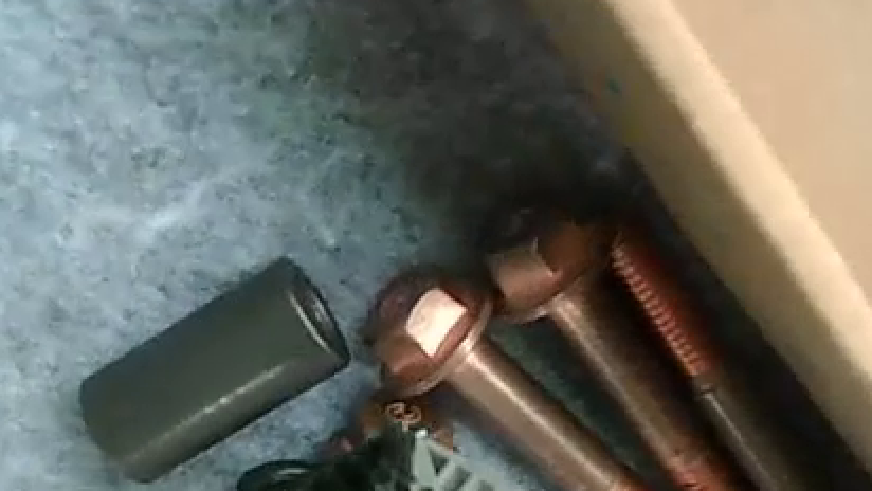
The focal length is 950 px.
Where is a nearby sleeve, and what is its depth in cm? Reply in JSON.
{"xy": [214, 367], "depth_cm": 13.0}
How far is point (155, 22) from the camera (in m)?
0.128
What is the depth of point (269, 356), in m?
0.129
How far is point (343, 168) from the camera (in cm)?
13.8
